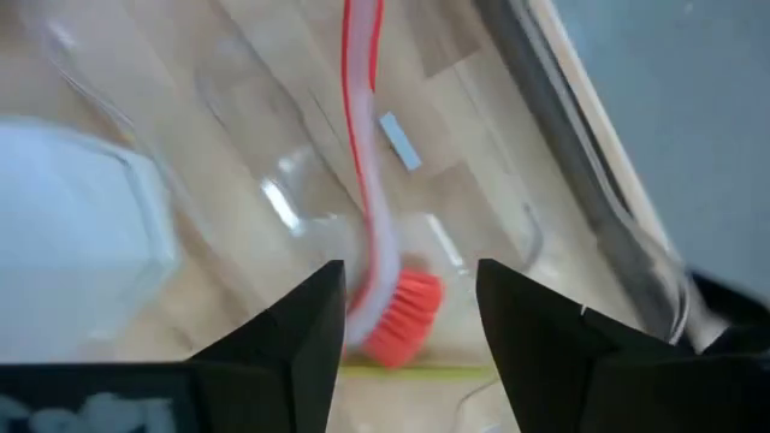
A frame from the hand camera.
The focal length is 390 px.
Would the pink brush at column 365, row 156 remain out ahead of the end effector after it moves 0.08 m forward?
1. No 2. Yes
2
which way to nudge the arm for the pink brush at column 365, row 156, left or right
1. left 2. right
1
